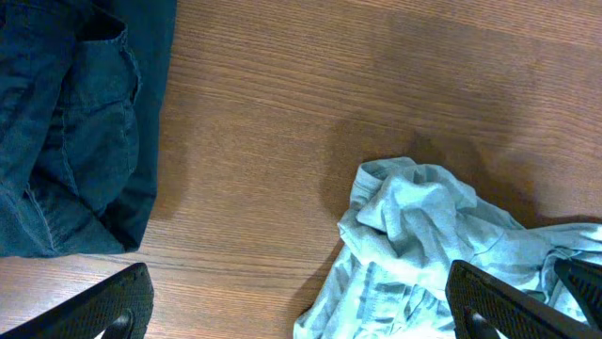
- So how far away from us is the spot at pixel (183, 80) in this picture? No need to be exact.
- 27 cm
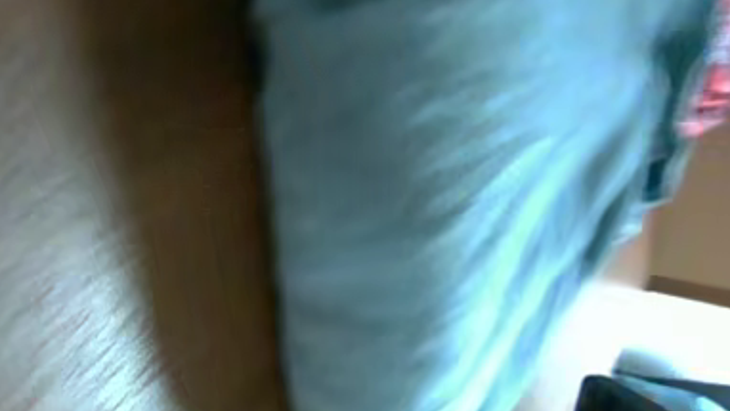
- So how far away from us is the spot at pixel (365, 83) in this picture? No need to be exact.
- 12 cm
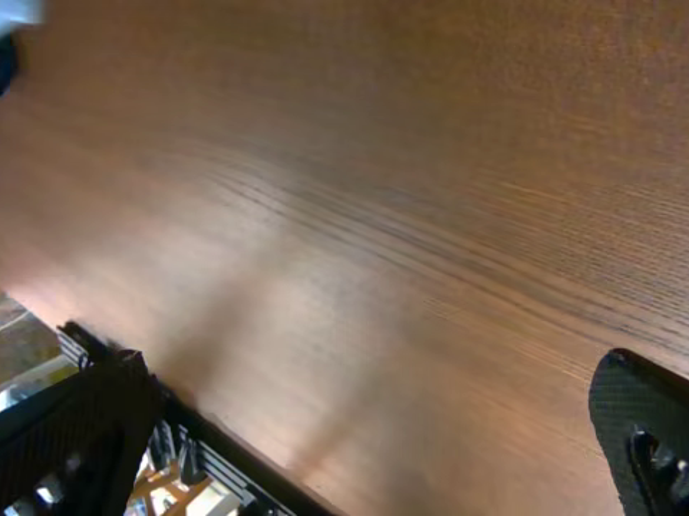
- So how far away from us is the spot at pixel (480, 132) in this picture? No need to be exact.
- 24 cm
